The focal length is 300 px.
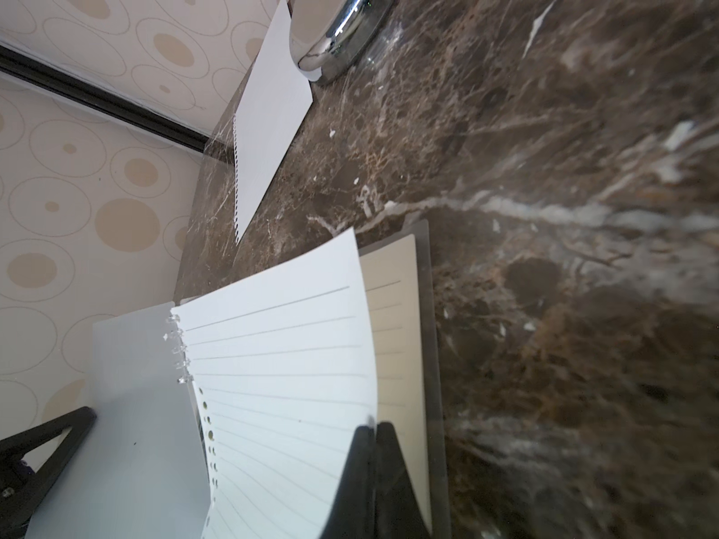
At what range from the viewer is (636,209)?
0.071 metres

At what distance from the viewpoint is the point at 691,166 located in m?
0.065

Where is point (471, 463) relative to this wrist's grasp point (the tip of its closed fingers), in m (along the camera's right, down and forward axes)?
(0.029, 0.006, -0.003)

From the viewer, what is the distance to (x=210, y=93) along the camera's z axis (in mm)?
596

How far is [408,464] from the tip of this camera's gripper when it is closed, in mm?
23

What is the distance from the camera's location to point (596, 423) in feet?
0.230

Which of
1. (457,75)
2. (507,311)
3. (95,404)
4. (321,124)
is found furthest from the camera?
(95,404)

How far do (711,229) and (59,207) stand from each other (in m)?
0.830

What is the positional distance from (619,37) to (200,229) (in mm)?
571

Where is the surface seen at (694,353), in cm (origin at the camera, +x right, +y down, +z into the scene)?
(7.0, 1.6, 5.9)

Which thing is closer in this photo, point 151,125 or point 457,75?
point 457,75

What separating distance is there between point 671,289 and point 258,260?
26.7 centimetres

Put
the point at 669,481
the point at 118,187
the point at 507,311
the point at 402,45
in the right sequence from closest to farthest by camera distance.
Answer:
the point at 669,481 → the point at 507,311 → the point at 402,45 → the point at 118,187

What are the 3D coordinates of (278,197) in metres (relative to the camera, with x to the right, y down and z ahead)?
(-0.070, -0.059, 0.268)

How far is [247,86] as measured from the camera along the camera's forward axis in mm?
441

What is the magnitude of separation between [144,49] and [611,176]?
69.4cm

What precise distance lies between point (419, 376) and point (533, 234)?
6.1cm

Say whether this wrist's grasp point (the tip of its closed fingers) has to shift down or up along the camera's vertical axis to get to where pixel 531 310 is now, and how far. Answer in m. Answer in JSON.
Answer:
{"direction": "up", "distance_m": 0.039}

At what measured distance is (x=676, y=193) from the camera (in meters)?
0.066

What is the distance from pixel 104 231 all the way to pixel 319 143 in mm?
624

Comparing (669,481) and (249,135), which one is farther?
(249,135)

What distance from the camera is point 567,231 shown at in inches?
3.25

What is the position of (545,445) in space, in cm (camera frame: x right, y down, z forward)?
(4.9, 4.4, 7.7)

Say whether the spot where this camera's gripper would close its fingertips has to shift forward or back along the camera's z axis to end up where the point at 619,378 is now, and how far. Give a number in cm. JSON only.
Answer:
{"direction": "back", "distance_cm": 2.7}

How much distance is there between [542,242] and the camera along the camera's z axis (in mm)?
87

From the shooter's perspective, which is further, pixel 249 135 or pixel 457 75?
pixel 249 135

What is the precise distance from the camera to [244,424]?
0.182m
